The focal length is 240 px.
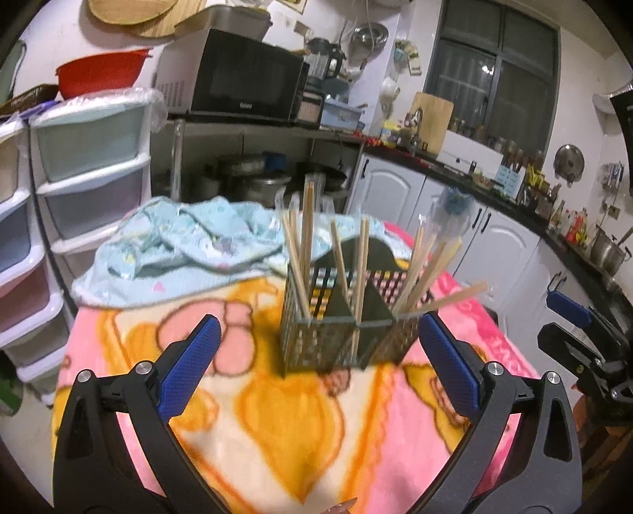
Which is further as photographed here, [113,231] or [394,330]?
[113,231]

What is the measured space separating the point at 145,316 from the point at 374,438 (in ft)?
1.12

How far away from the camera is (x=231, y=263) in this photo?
15.52 inches

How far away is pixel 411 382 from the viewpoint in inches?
11.50

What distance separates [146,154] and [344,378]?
680mm

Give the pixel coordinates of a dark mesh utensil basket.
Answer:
(328,340)

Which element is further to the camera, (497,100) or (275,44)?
(497,100)

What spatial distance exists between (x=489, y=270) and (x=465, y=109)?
1335 millimetres

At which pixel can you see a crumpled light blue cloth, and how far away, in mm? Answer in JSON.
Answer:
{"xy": [190, 237], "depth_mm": 398}

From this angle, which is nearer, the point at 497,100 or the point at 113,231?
the point at 113,231

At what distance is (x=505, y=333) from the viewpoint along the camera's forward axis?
101.1 centimetres

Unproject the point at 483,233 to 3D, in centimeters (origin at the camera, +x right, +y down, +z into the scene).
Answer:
(98.3, -11.1, 118.8)

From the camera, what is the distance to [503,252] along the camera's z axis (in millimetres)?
1149

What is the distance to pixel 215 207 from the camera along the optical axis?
1.613 ft

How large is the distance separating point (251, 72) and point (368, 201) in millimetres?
1132

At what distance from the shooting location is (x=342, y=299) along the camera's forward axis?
0.897 feet

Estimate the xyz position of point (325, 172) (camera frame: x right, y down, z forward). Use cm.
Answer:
(5.6, -48.6, 143.7)

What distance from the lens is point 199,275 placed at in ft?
1.22

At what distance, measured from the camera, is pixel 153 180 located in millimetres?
772
